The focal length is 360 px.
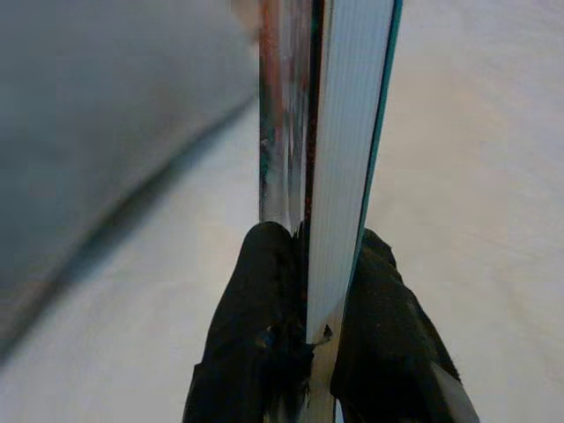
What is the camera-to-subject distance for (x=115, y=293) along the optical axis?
261 mm

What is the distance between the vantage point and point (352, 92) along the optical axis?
5.6 cm

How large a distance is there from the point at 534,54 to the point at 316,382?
0.49 m

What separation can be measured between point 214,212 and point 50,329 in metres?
0.14

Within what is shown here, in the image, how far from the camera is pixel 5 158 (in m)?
0.21

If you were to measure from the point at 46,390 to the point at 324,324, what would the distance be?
0.24 meters

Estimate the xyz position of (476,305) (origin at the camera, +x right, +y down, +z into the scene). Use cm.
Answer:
(12.1, 6.3, 22.4)

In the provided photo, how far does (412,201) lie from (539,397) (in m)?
0.14

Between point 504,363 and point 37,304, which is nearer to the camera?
point 504,363

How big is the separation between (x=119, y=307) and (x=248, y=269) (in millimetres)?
222

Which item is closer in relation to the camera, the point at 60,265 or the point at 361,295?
the point at 361,295

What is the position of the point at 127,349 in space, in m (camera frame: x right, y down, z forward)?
(-0.102, 0.094, 0.231)

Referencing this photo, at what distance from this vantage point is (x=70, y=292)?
0.27 metres

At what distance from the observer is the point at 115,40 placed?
26.3cm

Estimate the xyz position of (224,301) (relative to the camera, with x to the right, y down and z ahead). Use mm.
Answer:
(-11, 18, 66)

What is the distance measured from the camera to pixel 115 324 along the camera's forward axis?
0.24 metres

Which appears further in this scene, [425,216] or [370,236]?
[425,216]

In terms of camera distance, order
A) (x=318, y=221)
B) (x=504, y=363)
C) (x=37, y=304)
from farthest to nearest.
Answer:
(x=37, y=304) > (x=504, y=363) > (x=318, y=221)

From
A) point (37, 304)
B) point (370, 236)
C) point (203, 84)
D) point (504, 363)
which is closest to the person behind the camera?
point (370, 236)

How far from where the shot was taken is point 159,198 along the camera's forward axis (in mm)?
319

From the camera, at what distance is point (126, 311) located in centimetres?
25.0

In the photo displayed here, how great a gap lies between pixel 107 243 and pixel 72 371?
99mm

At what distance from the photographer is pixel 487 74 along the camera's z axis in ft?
1.29
